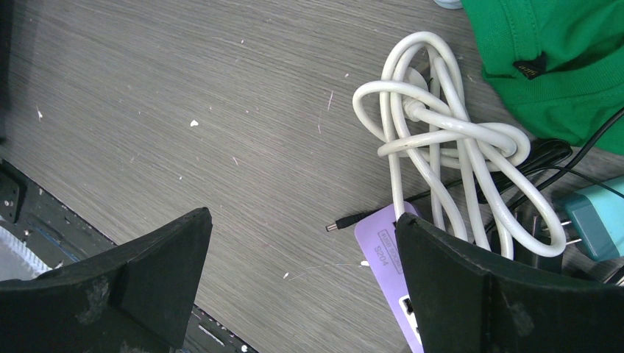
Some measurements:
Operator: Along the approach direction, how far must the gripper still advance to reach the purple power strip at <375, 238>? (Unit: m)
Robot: Looks like 0.036 m.
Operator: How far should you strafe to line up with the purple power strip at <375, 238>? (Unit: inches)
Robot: It's 2.1 in to the right.
